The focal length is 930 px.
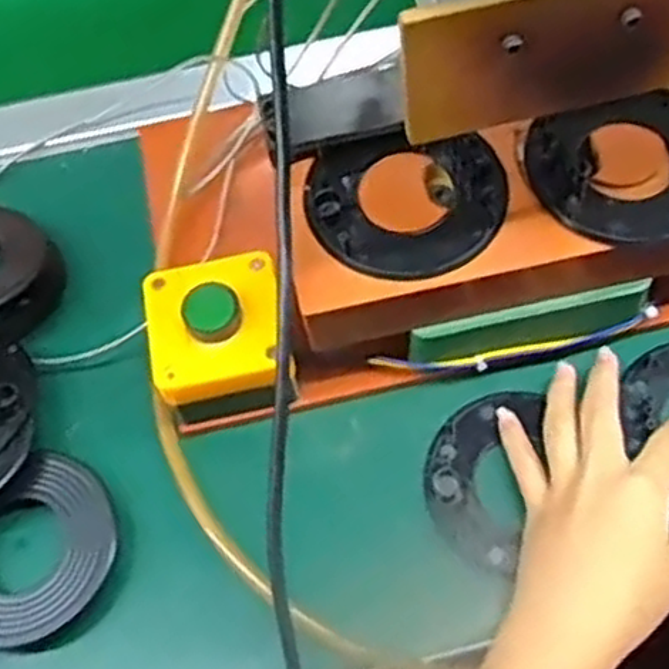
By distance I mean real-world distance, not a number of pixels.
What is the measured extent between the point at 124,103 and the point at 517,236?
0.30m

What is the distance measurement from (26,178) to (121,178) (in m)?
0.06

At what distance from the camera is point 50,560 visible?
0.48m

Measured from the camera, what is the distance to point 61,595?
1.508 ft

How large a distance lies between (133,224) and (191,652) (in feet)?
0.85

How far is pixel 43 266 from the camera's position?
0.54 meters

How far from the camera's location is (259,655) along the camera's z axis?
0.46 m

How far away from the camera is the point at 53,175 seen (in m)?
0.59

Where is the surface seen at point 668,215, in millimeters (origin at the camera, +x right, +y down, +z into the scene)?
(156, -56, 430)

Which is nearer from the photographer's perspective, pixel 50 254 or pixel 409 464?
pixel 409 464

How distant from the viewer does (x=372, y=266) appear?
17.28 inches

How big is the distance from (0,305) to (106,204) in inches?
4.19

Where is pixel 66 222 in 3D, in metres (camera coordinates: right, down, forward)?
(-0.167, -0.070, 0.585)

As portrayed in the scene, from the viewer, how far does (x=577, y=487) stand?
42.4 cm

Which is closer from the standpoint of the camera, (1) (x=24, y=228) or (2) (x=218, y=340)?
(2) (x=218, y=340)

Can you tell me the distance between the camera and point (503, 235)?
43.8 centimetres

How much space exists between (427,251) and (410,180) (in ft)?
0.12

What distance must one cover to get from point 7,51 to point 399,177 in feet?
3.02

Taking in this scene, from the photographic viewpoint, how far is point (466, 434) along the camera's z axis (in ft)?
1.63

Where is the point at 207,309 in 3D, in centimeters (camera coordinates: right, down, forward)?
(-6.2, -1.3, 46.3)
